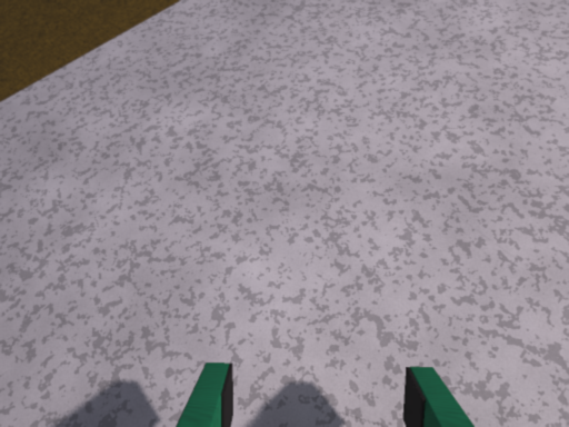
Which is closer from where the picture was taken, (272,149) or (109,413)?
(109,413)

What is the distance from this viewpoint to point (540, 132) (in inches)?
10.08

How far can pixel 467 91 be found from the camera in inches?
11.13

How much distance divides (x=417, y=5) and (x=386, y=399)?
290 millimetres

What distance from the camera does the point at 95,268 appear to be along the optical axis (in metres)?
0.232

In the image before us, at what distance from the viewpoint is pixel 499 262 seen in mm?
211

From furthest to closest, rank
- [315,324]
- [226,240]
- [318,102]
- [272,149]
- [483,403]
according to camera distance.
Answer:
[318,102], [272,149], [226,240], [315,324], [483,403]

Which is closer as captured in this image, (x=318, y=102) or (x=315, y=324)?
(x=315, y=324)

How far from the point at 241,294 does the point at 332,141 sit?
10.8 centimetres

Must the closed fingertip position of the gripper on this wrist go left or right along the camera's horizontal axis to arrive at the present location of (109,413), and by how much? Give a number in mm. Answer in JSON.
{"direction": "left", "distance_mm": 83}

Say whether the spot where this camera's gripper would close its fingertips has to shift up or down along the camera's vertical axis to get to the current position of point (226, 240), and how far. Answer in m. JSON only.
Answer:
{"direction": "up", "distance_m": 0.044}

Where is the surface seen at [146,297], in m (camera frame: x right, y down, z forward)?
(-0.066, 0.040, 0.219)

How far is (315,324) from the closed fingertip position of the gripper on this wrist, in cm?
5.4

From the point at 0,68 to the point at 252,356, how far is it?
1.895 metres

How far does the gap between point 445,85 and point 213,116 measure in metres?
0.147

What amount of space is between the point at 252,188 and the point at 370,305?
0.092 metres

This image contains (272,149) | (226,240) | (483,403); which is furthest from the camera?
(272,149)

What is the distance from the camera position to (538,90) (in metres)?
0.277

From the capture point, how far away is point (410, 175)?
0.248 meters

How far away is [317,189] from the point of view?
0.248 meters

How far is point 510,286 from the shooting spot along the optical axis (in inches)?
8.01

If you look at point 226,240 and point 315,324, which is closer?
point 315,324

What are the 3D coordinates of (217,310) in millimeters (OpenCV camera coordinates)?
(-31, 45, 211)

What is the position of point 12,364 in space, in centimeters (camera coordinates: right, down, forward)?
(-12.2, 6.8, 20.6)

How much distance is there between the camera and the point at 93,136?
294 millimetres

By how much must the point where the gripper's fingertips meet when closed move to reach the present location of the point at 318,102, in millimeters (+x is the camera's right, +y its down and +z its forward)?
(10, -128, 142)

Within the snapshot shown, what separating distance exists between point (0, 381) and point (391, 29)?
316 mm
